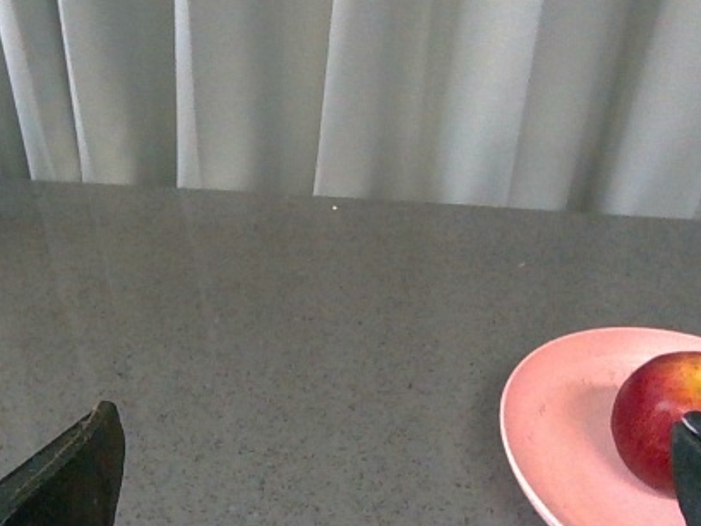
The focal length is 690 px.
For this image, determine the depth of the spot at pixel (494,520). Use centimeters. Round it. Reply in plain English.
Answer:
The range from the camera to the spot at pixel (494,520) is 37 cm.
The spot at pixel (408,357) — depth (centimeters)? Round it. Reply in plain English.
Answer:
The depth of the spot at pixel (408,357) is 50 cm.
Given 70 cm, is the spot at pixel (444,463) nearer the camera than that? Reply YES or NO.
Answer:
YES.
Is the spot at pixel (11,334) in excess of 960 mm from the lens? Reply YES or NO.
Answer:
NO.
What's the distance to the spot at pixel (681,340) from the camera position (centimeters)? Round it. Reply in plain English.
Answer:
The z-distance from the camera to the spot at pixel (681,340) is 48 cm.
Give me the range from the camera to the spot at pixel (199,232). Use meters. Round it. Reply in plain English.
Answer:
In this image, the depth of the spot at pixel (199,232) is roughly 0.66 m.
